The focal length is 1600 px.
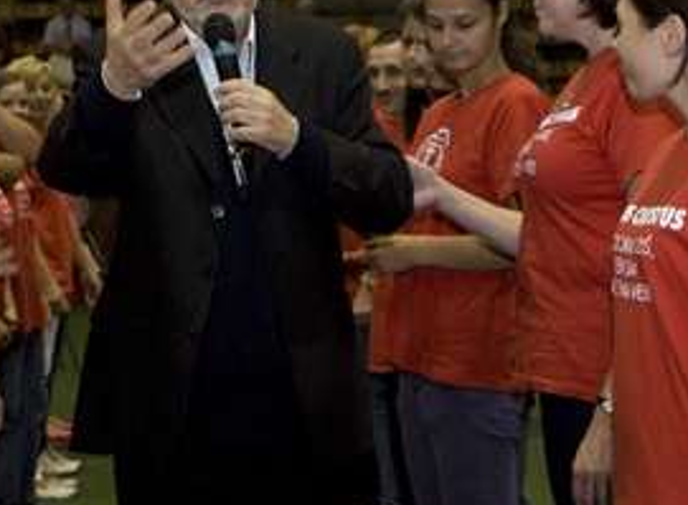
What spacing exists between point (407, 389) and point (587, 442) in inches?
36.6

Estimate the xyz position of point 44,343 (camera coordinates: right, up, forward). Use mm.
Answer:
(-1059, -321, 5676)

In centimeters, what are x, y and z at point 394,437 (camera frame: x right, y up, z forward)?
(15, -55, 478)

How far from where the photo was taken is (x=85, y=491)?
6.27 m

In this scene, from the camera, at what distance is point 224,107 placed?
229 centimetres

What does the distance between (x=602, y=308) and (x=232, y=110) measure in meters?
0.85

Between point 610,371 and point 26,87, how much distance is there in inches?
162

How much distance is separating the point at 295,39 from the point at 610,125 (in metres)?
0.56

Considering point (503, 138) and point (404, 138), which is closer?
point (503, 138)

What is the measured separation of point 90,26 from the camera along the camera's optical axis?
13.6 meters

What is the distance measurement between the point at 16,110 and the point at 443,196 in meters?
3.50

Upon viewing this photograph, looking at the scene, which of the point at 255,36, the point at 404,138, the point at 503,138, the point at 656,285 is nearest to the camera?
the point at 656,285

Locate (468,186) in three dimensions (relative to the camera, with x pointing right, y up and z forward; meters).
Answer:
(0.27, 0.14, 3.46)

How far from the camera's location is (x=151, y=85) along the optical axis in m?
2.40

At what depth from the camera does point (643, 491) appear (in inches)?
88.2

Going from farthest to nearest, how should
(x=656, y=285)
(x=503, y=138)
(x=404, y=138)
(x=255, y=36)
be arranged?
(x=404, y=138)
(x=503, y=138)
(x=255, y=36)
(x=656, y=285)

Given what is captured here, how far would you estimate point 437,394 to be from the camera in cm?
327

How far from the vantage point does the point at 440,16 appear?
11.2ft

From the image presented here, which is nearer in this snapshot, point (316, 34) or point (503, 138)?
point (316, 34)

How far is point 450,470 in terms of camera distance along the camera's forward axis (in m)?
3.20

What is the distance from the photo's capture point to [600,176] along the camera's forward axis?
2764 mm

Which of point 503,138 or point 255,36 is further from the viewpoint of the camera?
point 503,138

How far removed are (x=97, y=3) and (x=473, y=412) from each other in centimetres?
1154
